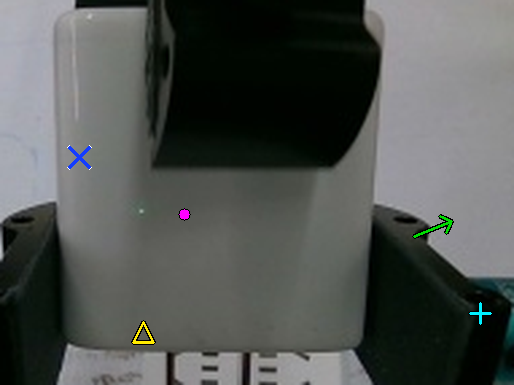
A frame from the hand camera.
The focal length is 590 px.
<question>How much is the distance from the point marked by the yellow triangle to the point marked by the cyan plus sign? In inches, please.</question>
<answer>1.9 inches</answer>
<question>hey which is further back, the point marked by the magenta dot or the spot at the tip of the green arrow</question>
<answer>the spot at the tip of the green arrow</answer>
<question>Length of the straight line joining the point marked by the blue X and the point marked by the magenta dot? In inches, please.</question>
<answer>0.7 inches</answer>
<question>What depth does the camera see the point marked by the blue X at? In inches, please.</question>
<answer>3.4 inches</answer>
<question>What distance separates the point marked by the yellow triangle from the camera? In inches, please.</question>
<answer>3.5 inches</answer>
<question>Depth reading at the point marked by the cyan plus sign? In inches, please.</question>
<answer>2.9 inches</answer>
